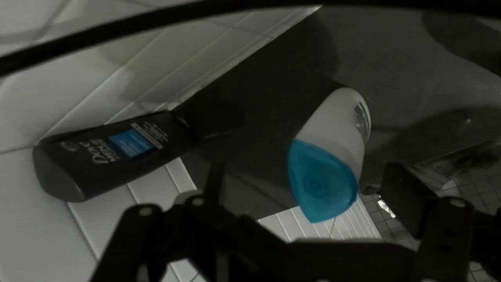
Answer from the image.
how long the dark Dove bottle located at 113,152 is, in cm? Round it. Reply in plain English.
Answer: The maximum extent of the dark Dove bottle located at 113,152 is roughly 20 cm.
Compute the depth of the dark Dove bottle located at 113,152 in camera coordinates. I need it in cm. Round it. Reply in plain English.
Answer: The camera is separated from the dark Dove bottle located at 113,152 by 32 cm.
